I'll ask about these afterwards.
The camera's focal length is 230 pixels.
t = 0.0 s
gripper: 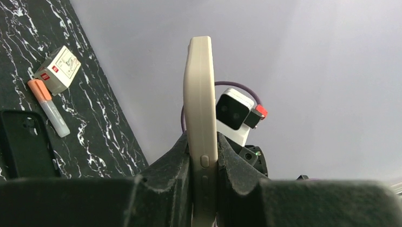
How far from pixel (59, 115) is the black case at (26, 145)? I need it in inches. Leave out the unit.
3.6
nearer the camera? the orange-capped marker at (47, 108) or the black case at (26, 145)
black case
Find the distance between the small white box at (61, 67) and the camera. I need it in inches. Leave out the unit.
19.1
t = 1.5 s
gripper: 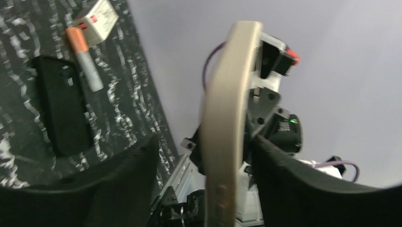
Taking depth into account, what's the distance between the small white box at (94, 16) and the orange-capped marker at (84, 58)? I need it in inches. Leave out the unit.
3.5
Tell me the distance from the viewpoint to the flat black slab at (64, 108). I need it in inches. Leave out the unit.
14.2
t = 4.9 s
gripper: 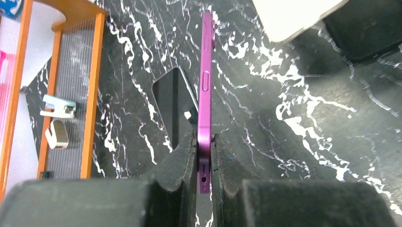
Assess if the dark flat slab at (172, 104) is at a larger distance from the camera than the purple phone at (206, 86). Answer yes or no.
Yes.
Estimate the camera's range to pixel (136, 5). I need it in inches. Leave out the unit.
19.2
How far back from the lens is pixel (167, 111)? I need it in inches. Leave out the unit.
16.0
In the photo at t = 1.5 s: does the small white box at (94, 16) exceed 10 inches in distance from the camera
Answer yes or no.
Yes.
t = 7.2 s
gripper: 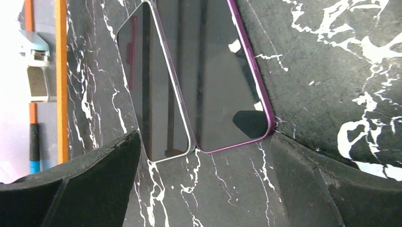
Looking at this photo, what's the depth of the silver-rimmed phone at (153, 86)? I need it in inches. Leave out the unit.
9.1
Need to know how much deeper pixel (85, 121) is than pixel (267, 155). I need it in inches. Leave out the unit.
8.0
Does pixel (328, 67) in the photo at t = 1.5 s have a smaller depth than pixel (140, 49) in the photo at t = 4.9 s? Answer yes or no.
No.
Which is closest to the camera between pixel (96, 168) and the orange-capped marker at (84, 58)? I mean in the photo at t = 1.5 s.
pixel (96, 168)
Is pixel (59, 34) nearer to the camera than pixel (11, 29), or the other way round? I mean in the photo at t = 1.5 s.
pixel (11, 29)
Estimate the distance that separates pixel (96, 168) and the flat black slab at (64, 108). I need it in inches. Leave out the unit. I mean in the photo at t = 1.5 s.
12.6
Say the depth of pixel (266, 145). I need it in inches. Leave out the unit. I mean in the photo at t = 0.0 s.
29.7
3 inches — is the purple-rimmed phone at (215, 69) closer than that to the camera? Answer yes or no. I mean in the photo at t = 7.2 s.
No.
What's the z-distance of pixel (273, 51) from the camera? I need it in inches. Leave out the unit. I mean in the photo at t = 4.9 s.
12.7
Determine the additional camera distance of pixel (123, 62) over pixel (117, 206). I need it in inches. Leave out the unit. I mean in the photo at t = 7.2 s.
5.9
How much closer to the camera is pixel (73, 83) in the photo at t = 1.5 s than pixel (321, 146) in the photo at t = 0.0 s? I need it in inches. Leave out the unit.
13.6
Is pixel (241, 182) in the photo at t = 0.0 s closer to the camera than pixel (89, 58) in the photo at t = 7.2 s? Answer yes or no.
Yes.
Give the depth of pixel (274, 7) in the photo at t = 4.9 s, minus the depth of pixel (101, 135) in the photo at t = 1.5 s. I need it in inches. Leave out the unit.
-9.0
